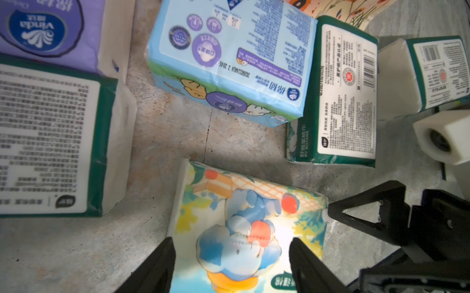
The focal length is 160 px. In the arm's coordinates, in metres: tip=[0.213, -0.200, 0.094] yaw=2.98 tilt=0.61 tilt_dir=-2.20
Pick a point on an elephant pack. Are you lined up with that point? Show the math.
Elephant pack: at (244, 228)
Spot straight below the gripper: (218, 221)
Gap right in the picture ≈ 0.020 m
Gap up in the picture ≈ -0.007 m
Picture right, in the arm's axes = (cos(yaw), sin(yaw)) = (cos(2.98), sin(2.98)) = (-0.987, 0.161)
Picture up, in the arm's axes = (-sin(yaw), cos(yaw)) = (-0.161, -0.987)
Move = gap right × picture right + gap up × picture up = 0.020 × (-0.987, 0.161) + (-0.007) × (-0.161, -0.987) = (-0.019, 0.010) m
Goal = tip + move = (0.213, -0.200) + (-0.019, 0.010) = (0.194, -0.190) m
Length of the move = √((-0.019)² + 0.010²) = 0.021 m
Lined up (within 0.02 m)? 0.021 ≥ 0.02, so no
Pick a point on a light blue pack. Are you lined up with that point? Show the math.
Light blue pack: at (229, 58)
Spot straight below the gripper: (218, 221)
Gap right in the picture ≈ 0.007 m
Gap up in the picture ≈ 0.121 m
Picture right, in the arm's axes = (cos(yaw), sin(yaw)) = (cos(2.98), sin(2.98)) = (-0.987, 0.161)
Picture up, in the arm's axes = (-sin(yaw), cos(yaw)) = (-0.161, -0.987)
Move = gap right × picture right + gap up × picture up = 0.007 × (-0.987, 0.161) + 0.121 × (-0.161, -0.987) = (-0.026, -0.118) m
Goal = tip + move = (0.213, -0.200) + (-0.026, -0.118) = (0.187, -0.318) m
Length of the move = √((-0.026)² + (-0.118)²) = 0.121 m
Lined up (within 0.02 m)? 0.121 ≥ 0.02, so no
